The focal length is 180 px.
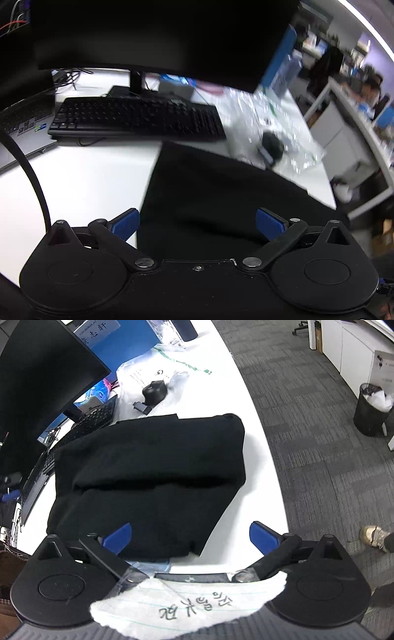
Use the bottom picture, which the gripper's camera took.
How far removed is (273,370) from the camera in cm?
121.7

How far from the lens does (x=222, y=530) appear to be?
0.231 m

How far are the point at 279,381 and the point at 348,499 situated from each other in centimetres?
98.9

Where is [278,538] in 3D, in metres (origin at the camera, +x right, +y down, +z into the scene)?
(0.050, 0.032, 0.094)

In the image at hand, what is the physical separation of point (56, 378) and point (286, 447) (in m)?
1.133

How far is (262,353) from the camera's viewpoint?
4.393 ft

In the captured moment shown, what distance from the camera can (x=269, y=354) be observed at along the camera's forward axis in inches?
51.23

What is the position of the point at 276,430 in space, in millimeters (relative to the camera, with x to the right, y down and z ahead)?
(536, -326, 1037)

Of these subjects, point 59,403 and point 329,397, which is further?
point 329,397

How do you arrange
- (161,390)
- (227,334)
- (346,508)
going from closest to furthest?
(161,390) < (346,508) < (227,334)

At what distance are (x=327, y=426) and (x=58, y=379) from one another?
4.427ft

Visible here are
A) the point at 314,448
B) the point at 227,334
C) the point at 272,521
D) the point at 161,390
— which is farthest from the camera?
the point at 227,334

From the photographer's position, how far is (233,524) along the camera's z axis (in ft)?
0.765

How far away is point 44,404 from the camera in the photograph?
383 mm

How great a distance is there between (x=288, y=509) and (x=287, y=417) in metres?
0.604

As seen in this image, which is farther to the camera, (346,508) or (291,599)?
(346,508)

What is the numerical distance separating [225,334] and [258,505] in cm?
241.3

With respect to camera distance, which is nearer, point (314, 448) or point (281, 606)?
point (281, 606)

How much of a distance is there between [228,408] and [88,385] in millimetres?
399

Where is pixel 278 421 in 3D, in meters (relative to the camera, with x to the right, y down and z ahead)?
(0.563, -0.396, 1.054)

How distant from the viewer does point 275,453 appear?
3.259 feet

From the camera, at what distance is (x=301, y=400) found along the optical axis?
1032 mm

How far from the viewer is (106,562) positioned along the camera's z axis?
6.9cm
